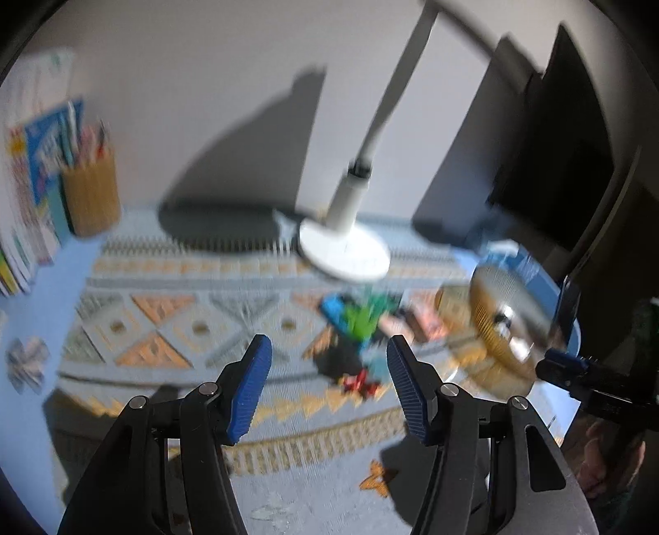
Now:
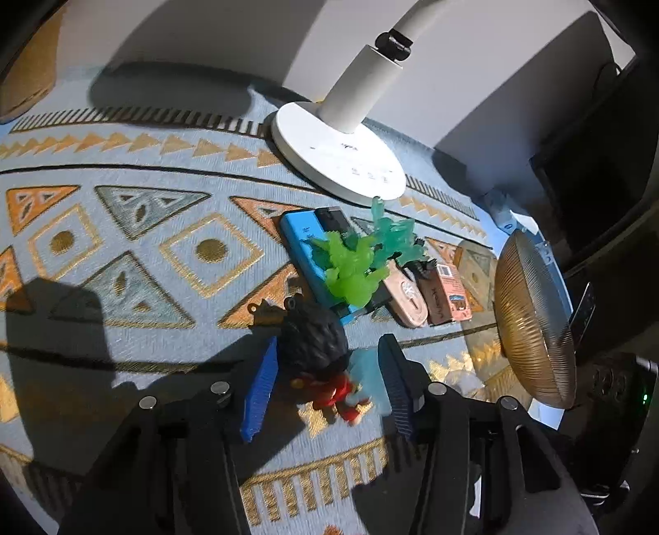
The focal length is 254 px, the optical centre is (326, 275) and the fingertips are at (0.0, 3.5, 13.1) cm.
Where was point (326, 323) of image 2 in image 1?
[351, 352]
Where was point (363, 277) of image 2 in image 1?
[366, 324]
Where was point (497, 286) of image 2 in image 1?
[472, 308]
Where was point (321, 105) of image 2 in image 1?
[325, 216]
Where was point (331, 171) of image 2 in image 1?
[341, 265]
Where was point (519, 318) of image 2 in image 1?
[493, 327]
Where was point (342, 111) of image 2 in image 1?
[339, 218]
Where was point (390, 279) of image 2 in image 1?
[385, 322]
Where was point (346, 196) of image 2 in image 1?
[352, 280]
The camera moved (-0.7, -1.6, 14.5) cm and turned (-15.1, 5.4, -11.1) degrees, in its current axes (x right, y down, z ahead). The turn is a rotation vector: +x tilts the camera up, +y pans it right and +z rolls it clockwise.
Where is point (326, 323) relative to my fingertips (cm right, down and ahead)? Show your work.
In image 1: (351, 352)
Lens distortion: too large to triangulate
Depth by eye ≈ 11.4 cm
Right of the camera = (x - centre x) · depth / focal length = (326 - 326) · 11.4 / 254 = 0.0 cm
Down from the camera = (y - centre y) · depth / focal length = (323 - 275) · 11.4 / 254 = 2.2 cm
From the fingertips = (right, down, depth) - fingertips = (0.0, 2.2, 11.4) - (0.0, 3.5, 13.1) = (0.0, -1.3, -1.7) cm
Between the fingers? maybe
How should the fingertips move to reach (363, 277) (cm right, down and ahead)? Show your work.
In image 1: (366, 324)
Lens distortion: small
Corrected for the turn = (366, 324) rotated by (15.1, -5.4, 11.1) degrees = (338, 261)
Parallax in x = 338 - 363 = -25 px
Pixels from centre = 338 - 326 = 12 px
Depth = (focal length · move right - pixels from centre · move ahead) / parallax = (254 · (-0.7) - 12 · 14.5) / (-25) = (-177.8 - 174) / (-25) = -351.8 / (-25) = 14.1 cm
Right of the camera = (x - centre x) · depth / focal length = (363 - 326) · 14.1 / 254 = 2.1 cm
Down from the camera = (y - centre y) · depth / focal length = (277 - 275) · 14.1 / 254 = 0.1 cm
From the fingertips = (right, down, depth) - fingertips = (2.1, 0.1, 14.1) - (0.0, 3.5, 13.1) = (2.1, -3.4, 1.0) cm
Between the fingers? no
